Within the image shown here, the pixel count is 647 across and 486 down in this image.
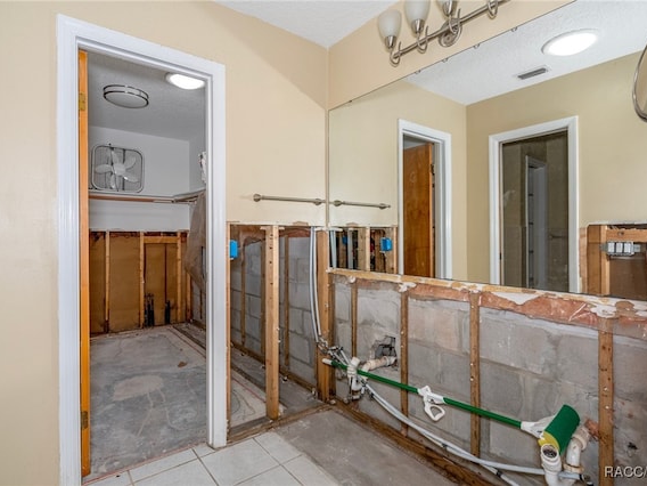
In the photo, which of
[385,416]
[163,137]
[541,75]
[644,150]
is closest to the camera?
[644,150]

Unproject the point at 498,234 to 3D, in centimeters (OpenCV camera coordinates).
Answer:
(83, -4, 165)

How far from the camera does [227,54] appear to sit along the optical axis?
202cm

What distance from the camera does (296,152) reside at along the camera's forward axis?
91.2 inches

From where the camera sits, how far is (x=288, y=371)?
9.39 feet

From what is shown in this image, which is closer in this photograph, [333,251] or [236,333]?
[333,251]

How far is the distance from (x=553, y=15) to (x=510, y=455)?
185cm

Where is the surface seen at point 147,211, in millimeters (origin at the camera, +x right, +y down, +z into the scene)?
(-2356, -421, 4662)

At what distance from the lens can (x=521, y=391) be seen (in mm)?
1491

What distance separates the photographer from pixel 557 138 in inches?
55.6

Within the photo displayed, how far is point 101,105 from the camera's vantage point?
3491 mm

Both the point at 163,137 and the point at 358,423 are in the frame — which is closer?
the point at 358,423

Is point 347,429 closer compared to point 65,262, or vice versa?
point 65,262

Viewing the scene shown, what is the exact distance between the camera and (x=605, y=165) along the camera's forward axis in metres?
1.28

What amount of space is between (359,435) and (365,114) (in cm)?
199

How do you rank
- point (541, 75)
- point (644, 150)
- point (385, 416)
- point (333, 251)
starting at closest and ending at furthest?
point (644, 150) < point (541, 75) < point (385, 416) < point (333, 251)

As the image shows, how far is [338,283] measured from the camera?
2.42 m

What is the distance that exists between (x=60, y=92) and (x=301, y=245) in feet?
5.34

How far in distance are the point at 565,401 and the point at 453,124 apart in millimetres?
1349

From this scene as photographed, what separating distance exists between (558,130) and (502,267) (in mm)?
608

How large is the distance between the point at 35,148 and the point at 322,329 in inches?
73.8

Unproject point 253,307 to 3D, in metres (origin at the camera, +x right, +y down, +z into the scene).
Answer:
(-0.66, 0.61, 3.28)

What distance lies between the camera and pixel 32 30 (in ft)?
4.90
